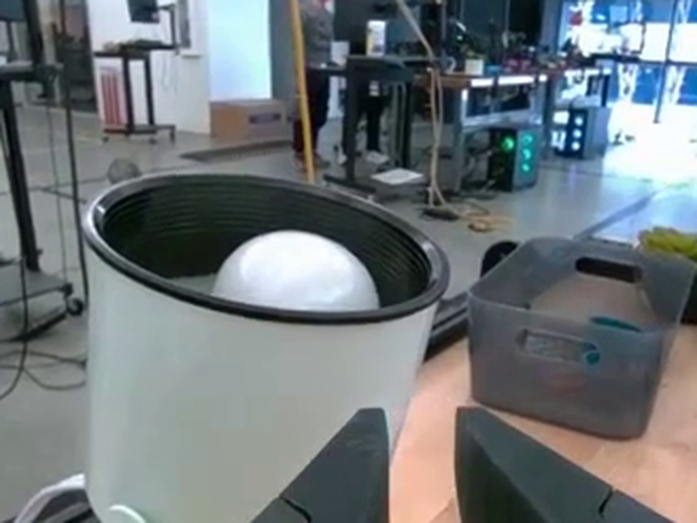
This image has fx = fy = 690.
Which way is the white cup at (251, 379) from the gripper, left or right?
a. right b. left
b
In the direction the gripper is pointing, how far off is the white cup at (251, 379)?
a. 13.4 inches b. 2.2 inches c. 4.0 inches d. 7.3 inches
b
